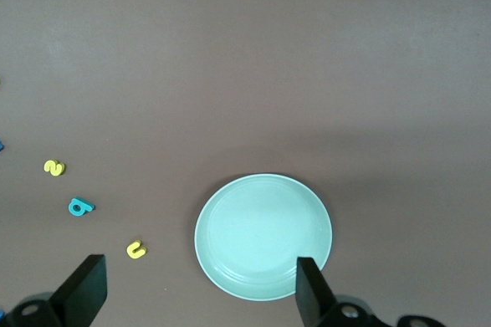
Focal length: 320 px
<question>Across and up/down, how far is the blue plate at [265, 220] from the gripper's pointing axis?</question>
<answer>Right by 2.9 in / down by 3.4 in.</answer>
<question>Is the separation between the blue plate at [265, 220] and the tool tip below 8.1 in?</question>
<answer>No.</answer>
